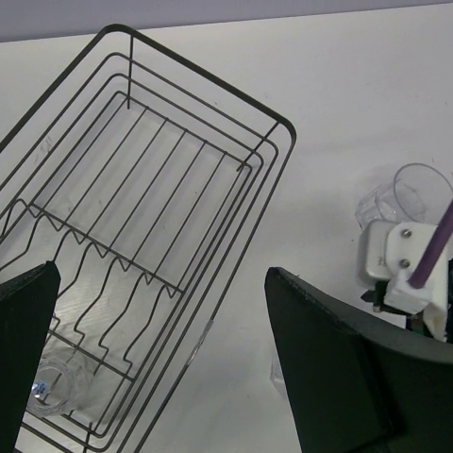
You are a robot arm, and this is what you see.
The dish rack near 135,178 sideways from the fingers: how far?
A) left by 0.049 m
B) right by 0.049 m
A
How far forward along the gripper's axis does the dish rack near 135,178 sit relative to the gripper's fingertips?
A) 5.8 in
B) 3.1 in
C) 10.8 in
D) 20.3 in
C
